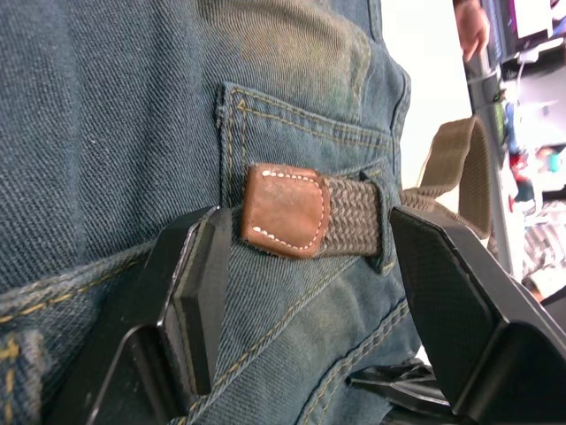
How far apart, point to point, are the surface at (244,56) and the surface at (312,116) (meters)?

0.039

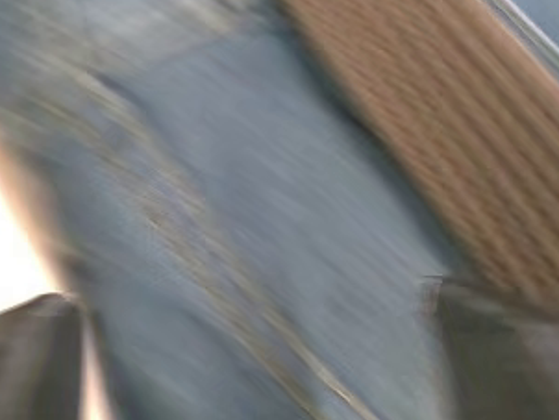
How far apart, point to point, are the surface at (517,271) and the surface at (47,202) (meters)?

0.099

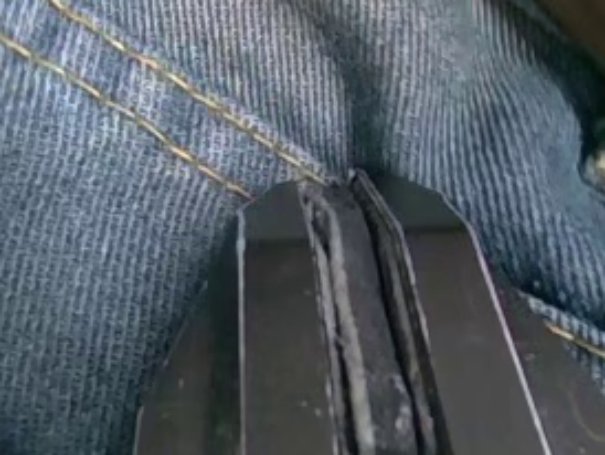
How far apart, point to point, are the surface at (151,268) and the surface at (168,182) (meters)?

0.009

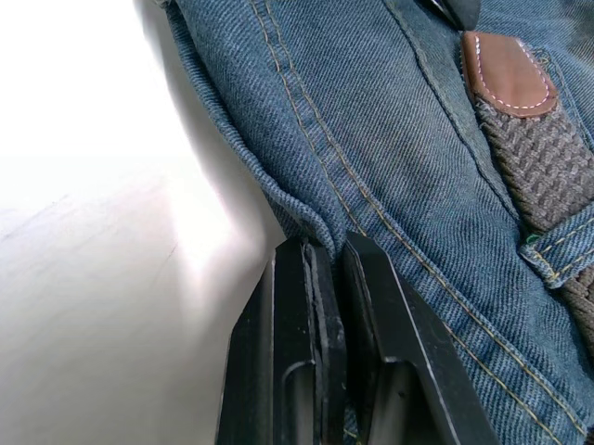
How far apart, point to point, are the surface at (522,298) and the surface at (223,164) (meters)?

0.091

